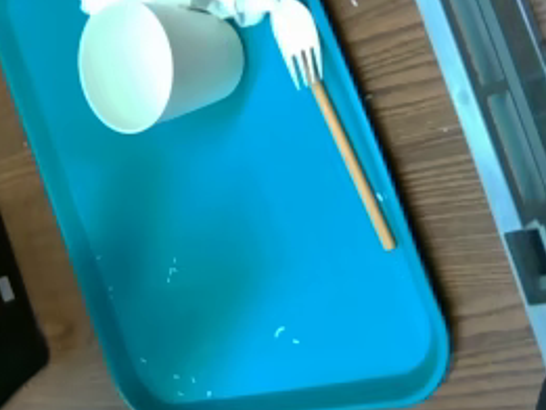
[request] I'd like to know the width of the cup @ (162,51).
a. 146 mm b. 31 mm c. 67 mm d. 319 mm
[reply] c.
